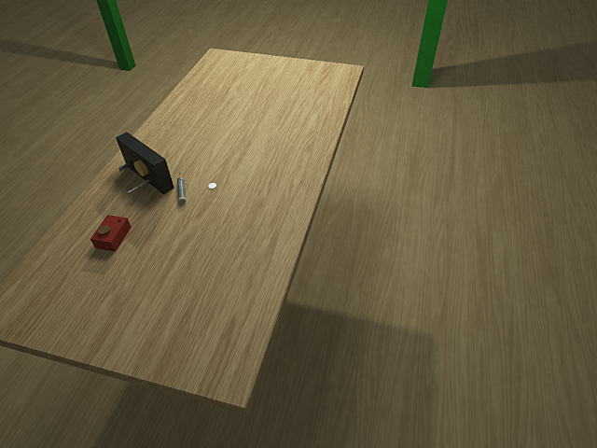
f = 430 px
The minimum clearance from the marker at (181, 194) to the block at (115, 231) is 12.5 centimetres.
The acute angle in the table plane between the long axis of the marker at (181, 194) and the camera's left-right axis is 77 deg.
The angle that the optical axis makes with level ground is 47 deg.
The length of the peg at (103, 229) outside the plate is 0.7 centimetres.
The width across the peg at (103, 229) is 2.5 centimetres.
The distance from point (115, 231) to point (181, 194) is 18.0 centimetres.
